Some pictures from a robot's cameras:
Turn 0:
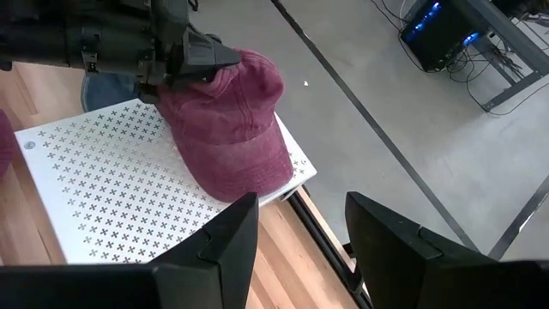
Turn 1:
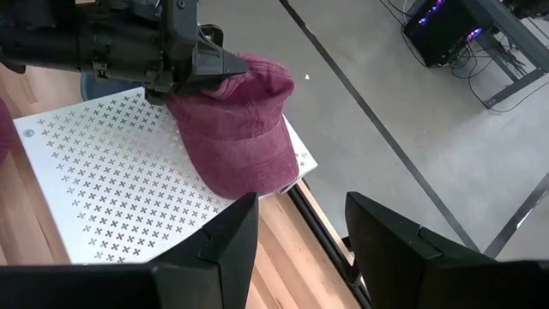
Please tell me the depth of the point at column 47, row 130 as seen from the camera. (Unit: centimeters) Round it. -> The point at column 47, row 130 sits about 32 cm away.
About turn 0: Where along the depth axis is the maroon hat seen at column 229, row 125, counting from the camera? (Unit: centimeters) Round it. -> Its depth is about 34 cm.
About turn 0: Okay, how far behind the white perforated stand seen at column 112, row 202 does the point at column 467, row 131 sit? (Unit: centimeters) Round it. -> The gap is 192 cm.
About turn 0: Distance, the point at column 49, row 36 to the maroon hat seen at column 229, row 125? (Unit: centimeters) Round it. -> Around 18 cm, point to point.
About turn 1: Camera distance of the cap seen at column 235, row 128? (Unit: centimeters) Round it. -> Close to 34 cm.
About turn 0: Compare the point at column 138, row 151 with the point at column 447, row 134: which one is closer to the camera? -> It's the point at column 138, row 151.
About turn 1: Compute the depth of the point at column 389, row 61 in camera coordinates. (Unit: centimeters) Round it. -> The camera is 229 cm from the point at column 389, row 61.
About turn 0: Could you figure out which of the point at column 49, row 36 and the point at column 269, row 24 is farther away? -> the point at column 269, row 24
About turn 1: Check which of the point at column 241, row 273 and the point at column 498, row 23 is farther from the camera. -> The point at column 498, row 23 is farther.
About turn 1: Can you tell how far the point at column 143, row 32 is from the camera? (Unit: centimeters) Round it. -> Roughly 24 cm.
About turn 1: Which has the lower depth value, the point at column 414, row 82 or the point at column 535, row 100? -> I'd say the point at column 414, row 82.
